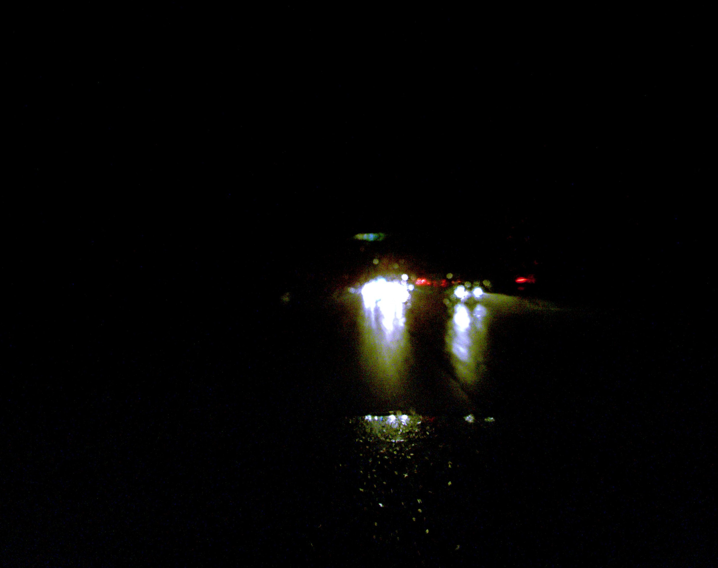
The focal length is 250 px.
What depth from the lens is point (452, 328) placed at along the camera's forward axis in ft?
29.1

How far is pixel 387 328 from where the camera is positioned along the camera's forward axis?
30.7 feet

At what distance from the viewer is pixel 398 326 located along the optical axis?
9.61 m

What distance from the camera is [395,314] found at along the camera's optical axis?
1313cm

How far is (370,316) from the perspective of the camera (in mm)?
12930

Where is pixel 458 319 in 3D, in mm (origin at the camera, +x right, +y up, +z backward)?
(4238, -1436, -10944)

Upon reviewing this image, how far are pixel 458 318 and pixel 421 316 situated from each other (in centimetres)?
175

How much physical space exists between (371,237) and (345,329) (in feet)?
41.0

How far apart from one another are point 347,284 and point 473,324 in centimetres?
4887

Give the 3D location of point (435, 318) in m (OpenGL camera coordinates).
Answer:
(3.36, -1.43, -11.32)

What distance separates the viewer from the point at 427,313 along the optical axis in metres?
13.5

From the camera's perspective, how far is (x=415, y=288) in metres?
57.4

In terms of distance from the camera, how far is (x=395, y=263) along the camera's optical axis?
9.36 ft

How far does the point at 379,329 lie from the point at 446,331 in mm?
2359

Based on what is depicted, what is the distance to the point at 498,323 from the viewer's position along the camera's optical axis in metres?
9.55

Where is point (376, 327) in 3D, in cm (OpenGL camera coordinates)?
(63, -156, -961)
